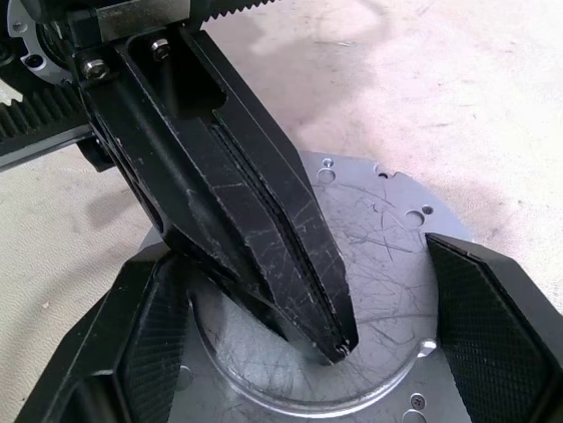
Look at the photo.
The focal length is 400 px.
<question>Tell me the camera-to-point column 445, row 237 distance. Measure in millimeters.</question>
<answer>99 mm</answer>
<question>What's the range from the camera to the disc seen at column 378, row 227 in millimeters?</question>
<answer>102 mm</answer>
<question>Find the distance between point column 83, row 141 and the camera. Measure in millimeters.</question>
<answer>98 mm</answer>
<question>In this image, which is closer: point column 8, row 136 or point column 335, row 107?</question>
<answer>point column 8, row 136</answer>
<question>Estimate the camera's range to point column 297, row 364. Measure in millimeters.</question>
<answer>84 mm</answer>
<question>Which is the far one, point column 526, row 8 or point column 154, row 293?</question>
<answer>point column 526, row 8</answer>
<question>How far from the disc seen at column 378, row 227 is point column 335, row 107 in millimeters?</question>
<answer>82 mm</answer>
